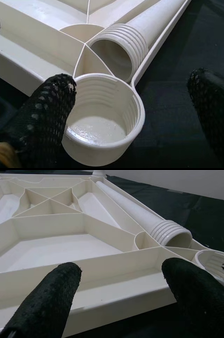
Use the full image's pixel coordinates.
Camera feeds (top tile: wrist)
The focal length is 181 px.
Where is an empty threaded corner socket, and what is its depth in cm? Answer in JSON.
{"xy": [103, 117], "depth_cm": 15.4}
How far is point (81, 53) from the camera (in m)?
0.16
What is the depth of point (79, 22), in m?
0.28
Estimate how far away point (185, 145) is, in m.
0.16
